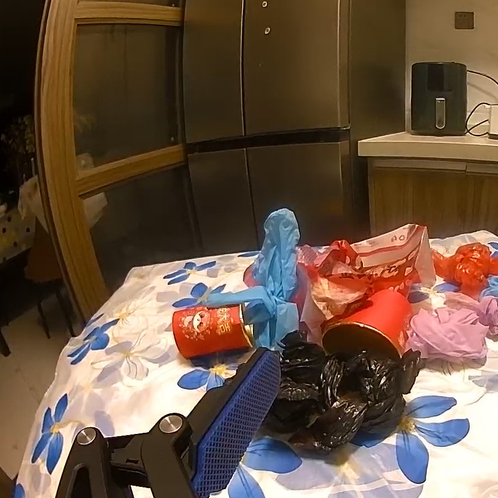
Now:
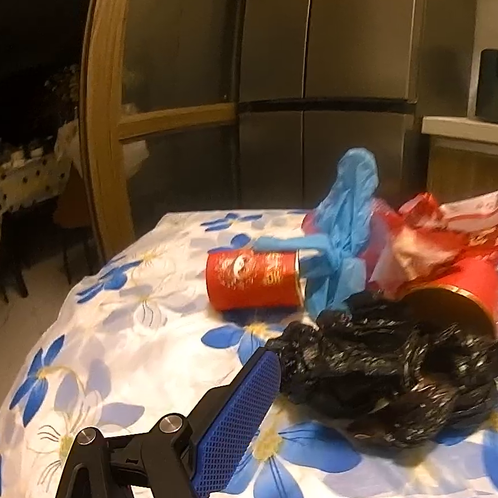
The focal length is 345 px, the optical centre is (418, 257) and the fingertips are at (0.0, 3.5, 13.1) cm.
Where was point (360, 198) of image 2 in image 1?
[286, 251]
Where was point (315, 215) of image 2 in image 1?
[253, 269]
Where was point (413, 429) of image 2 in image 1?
[334, 436]
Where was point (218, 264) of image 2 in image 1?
[181, 321]
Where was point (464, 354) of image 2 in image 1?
[369, 376]
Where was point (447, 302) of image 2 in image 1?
[356, 335]
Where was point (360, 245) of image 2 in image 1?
[291, 291]
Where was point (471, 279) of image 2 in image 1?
[379, 311]
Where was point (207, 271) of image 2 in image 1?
[173, 326]
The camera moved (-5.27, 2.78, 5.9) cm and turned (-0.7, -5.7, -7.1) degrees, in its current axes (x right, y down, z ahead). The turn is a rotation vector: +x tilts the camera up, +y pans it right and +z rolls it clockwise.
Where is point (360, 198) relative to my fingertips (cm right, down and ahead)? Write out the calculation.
Match in image 1: (286, 251)
Lens distortion: too large to triangulate
Depth: about 30.7 cm
Right of the camera: about -5.3 cm
Down from the camera: about -5.4 cm
From the fingertips = (right, down, depth) - fingertips = (-5.3, -5.4, 30.7) - (0.0, 3.5, 13.1) = (-5.3, -8.9, 17.6) cm
Between the fingers? no
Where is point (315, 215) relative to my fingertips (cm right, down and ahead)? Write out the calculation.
Match in image 1: (253, 269)
Lens distortion: large, but it has little effect on this depth
Without the rotation = (253, 269) rotated by (0.7, 5.7, 7.1) degrees = (293, 247)
Disparity in y = 247 - 215 = 32 px
Pixels from centre = 247 - 257 = -10 px
Depth = (focal length * move down - pixels from centre * move ahead) / disparity = (345 * 2.78 - (-10) * 5.9) / 32 = (959.1 - (-59)) / 32 = 1018.1 / 32 = 31.8 cm
Right of the camera: about -9.9 cm
Down from the camera: about -3.9 cm
From the fingertips = (right, down, depth) - fingertips = (-9.9, -3.9, 31.8) - (0.0, 3.5, 13.1) = (-9.9, -7.4, 18.7) cm
Between the fingers? no
